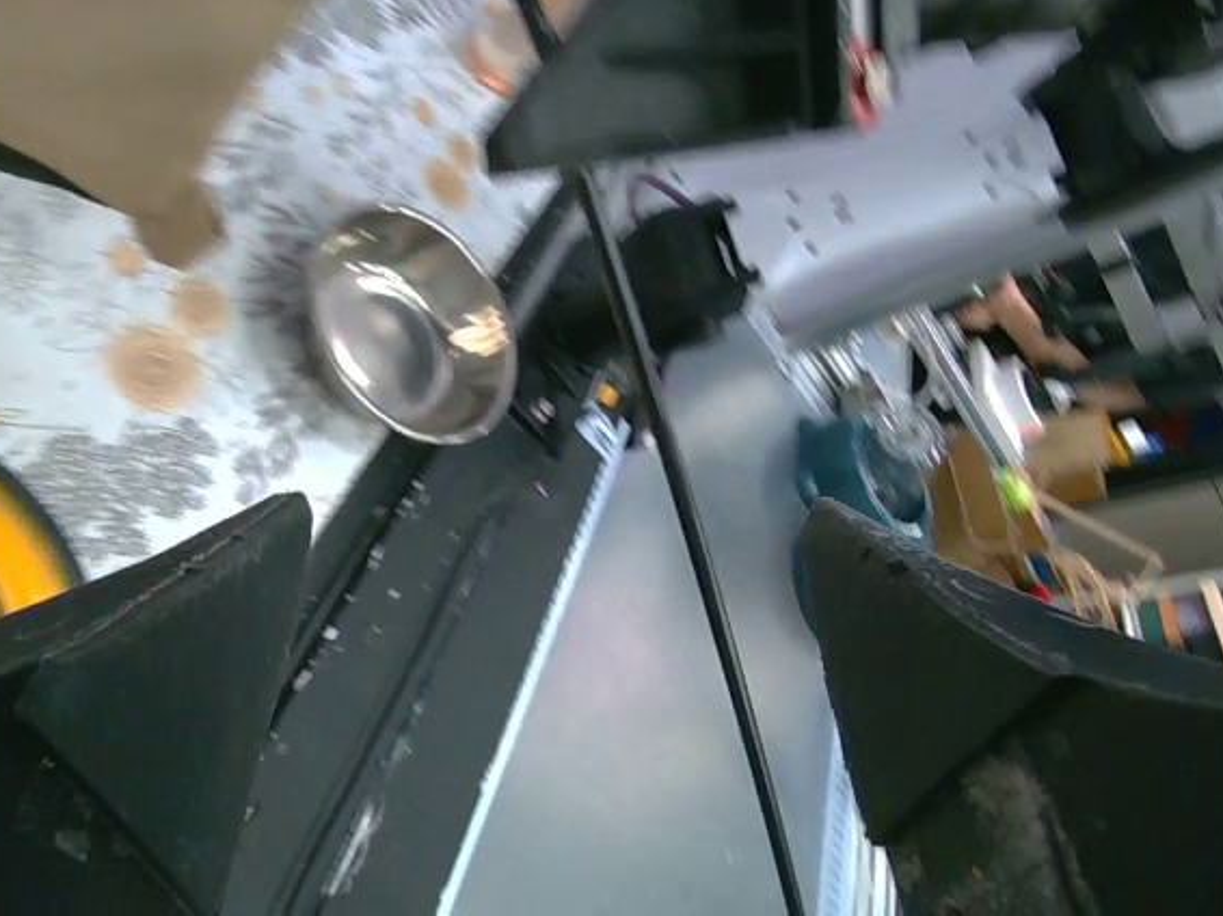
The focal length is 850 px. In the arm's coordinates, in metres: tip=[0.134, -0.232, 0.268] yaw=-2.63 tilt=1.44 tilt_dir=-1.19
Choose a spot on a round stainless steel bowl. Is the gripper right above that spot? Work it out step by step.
Round stainless steel bowl: pixel (411, 316)
Where the gripper would land: (35, 694)
Gap right in the picture ≈ 0.137 m
Gap up in the picture ≈ 0.238 m
Picture right, in the arm's axes = (cos(yaw), sin(yaw)) = (cos(-2.63), sin(-2.63)) = (-0.872, -0.490)
Picture up, in the arm's axes = (-sin(yaw), cos(yaw)) = (0.490, -0.872)
Move = gap right × picture right + gap up × picture up = 0.137 × (-0.872, -0.490) + 0.238 × (0.490, -0.872) = (-0.003, -0.275) m
Target = tip + move = (0.134, -0.232) + (-0.003, -0.275) = (0.131, -0.507) m
Distance to move = √((-0.003)² + (-0.275)²) = 0.275 m
Lined up (within 0.02 m)? 0.275 ≥ 0.02, so no
